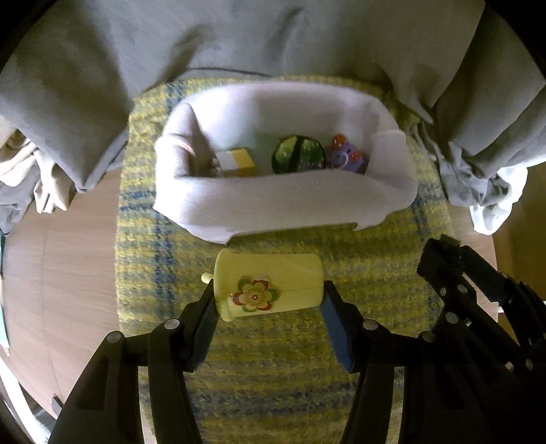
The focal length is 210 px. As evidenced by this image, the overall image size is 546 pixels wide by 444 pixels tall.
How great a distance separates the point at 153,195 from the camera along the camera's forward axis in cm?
25.1

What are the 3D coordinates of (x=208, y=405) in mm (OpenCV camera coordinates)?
(-76, 221, 186)

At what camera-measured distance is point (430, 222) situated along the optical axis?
0.835 ft

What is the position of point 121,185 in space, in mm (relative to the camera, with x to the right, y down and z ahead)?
(-219, -65, 250)

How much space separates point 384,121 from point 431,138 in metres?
0.200

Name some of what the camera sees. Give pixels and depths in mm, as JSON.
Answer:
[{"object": "yellow-and-blue woven mat", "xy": [273, 383], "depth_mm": 199}, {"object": "pale yellow flowered toy cup", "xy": [270, 287], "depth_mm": 99}, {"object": "white fabric basket", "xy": [283, 205], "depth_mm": 150}]

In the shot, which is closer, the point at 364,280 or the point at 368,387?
the point at 368,387

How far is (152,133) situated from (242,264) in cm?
27.9

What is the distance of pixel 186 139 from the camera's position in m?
0.163

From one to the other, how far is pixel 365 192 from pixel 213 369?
0.248 meters

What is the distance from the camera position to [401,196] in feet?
0.537

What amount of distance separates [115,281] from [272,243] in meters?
0.223

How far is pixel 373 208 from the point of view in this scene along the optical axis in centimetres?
16.9

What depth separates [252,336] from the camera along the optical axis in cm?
21.5

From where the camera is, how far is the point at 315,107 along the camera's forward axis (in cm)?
21.9

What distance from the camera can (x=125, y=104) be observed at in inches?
9.02

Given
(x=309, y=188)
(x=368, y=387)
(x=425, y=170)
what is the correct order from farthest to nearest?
(x=425, y=170), (x=309, y=188), (x=368, y=387)
